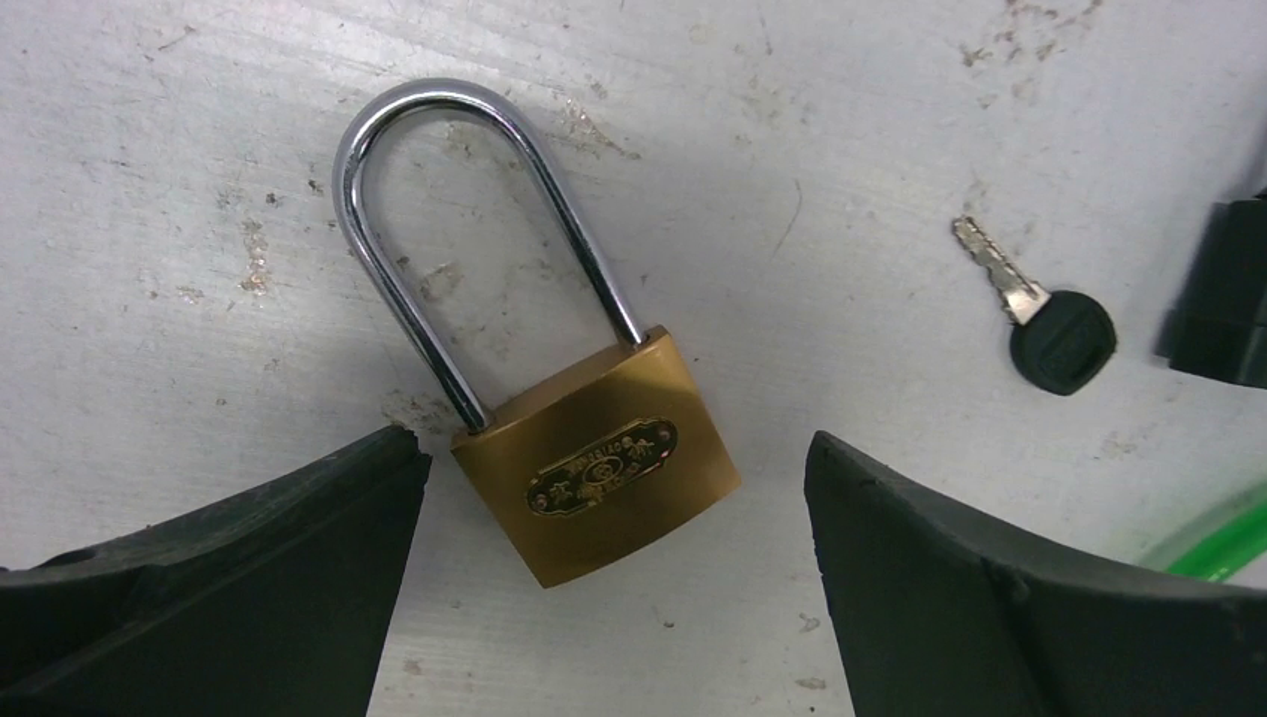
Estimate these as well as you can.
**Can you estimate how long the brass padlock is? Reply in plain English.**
Tip to tip, the brass padlock measures about 0.117 meters.

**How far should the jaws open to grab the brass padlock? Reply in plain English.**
Side to side, the width of the brass padlock is about 0.047 meters.

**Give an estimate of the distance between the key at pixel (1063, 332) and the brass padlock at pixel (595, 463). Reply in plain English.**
From the key at pixel (1063, 332) to the brass padlock at pixel (595, 463) it is 0.132 meters.

